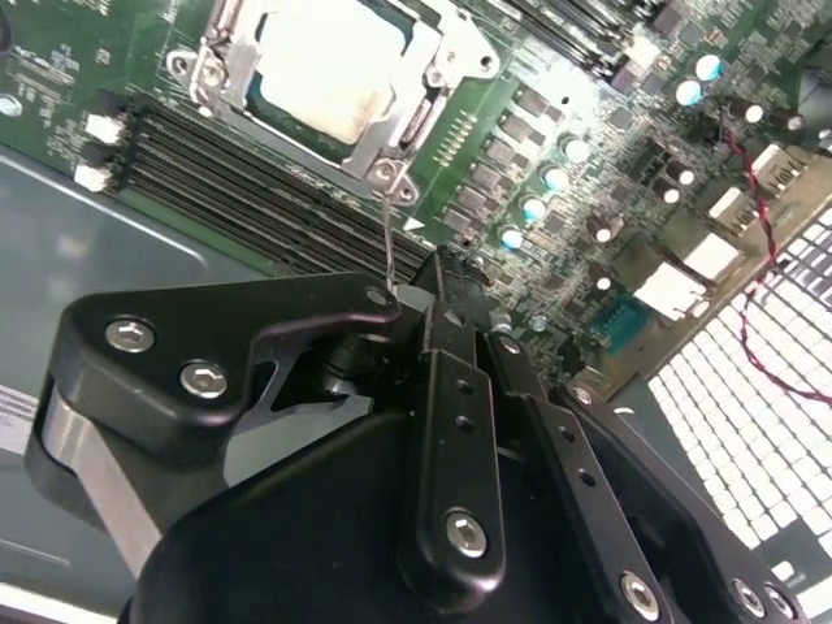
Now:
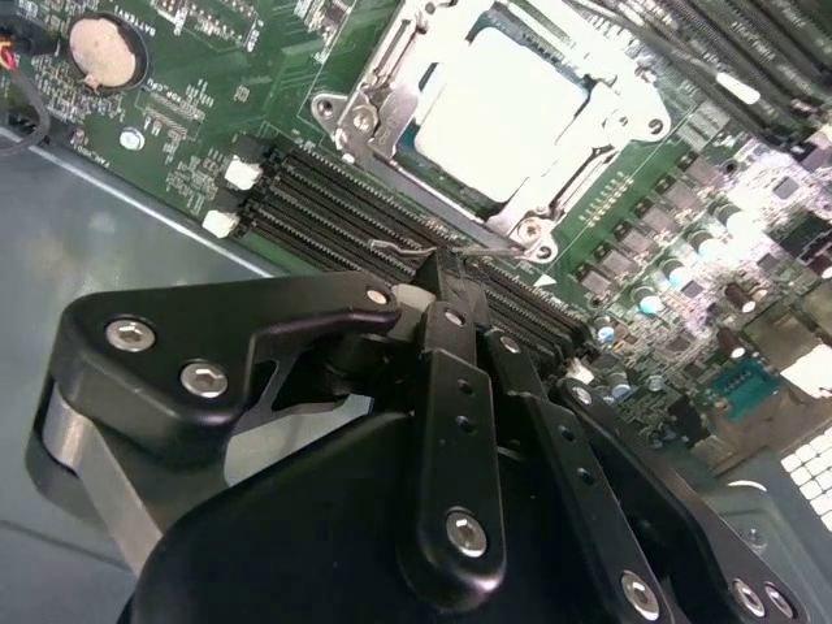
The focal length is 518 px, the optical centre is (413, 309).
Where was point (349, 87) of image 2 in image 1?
[196, 43]
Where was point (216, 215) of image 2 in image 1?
[87, 170]
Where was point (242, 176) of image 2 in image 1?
[104, 130]
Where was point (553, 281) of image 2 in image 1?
[421, 224]
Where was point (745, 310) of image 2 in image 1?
[600, 238]
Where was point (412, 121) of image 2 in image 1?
[255, 71]
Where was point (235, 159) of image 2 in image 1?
[97, 115]
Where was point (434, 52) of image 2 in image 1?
[264, 5]
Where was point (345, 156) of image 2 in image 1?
[202, 110]
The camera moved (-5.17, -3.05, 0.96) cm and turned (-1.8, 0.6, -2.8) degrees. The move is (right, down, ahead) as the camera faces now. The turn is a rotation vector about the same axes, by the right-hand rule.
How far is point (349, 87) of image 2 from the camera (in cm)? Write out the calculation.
Same point in image 1: (196, 43)
Lens distortion: small
Corrected for the turn = (196, 43) rotated by (1.8, -0.6, 2.8) degrees = (200, 10)
Shift in x = 200 - 349 = -149 px
Pixels from centre = 200 - 413 = -213 px
Depth = (focal length × move right - pixels from centre × move ahead) / shift = (518 × (-5.17) - (-213) × 0.96) / (-149) = (-2678.06 - (-204.48)) / (-149) = -2473.58 / (-149) = 16.6 cm
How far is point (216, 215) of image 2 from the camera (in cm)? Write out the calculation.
Same point in image 1: (87, 170)
Lens distortion: small
Corrected for the turn = (87, 170) rotated by (1.8, -0.6, 2.8) degrees = (84, 135)
Shift in x = 84 - 216 = -132 px
Pixels from centre = 84 - 413 = -329 px
Depth = (focal length × move right - pixels from centre × move ahead) / shift = (518 × (-5.17) - (-329) × 0.96) / (-132) = (-2678.06 - (-315.84)) / (-132) = -2362.22 / (-132) = 17.9 cm
